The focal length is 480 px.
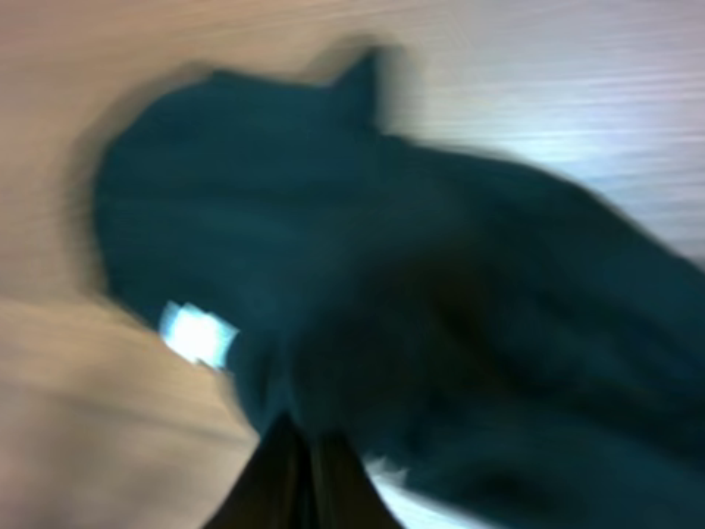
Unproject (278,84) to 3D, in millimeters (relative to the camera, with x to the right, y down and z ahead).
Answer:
(-50, -121, 315)

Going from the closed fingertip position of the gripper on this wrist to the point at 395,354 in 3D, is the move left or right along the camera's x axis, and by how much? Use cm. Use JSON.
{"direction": "right", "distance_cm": 3.5}

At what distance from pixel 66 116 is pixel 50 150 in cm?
3.3

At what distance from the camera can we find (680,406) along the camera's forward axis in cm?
25.0

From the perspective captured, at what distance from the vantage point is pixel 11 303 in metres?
0.394

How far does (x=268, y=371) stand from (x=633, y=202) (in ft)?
0.751

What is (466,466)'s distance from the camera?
27.2cm

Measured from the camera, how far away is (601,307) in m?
0.259

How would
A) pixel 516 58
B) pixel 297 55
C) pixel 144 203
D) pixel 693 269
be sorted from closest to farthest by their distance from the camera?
pixel 693 269
pixel 516 58
pixel 297 55
pixel 144 203

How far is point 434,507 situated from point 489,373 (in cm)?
8.6

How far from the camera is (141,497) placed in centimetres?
35.4

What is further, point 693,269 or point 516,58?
point 516,58

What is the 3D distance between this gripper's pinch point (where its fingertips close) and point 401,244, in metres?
0.200

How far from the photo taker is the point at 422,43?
28.8cm

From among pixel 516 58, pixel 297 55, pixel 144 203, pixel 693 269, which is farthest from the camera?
pixel 144 203

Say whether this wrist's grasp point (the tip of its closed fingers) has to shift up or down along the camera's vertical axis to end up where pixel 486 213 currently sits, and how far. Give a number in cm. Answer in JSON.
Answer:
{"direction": "up", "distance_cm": 6.3}

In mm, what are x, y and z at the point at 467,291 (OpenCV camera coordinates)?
(64, 15, 276)

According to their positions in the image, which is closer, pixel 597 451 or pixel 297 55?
pixel 597 451

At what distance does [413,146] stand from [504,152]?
0.051 m

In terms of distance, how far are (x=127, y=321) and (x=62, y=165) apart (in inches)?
5.72

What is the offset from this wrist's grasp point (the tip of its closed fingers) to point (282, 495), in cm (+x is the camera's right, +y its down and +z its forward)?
(0.1, -0.4, -3.3)

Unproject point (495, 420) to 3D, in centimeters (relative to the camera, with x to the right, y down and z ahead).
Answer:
(7.7, 8.5, 26.9)

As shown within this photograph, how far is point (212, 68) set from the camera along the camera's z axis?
331 millimetres

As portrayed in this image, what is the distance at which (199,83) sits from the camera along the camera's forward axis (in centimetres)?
33.3

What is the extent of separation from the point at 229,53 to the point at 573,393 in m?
0.302

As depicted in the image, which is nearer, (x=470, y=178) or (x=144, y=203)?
(x=470, y=178)

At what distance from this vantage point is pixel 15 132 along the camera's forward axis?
39.1 cm
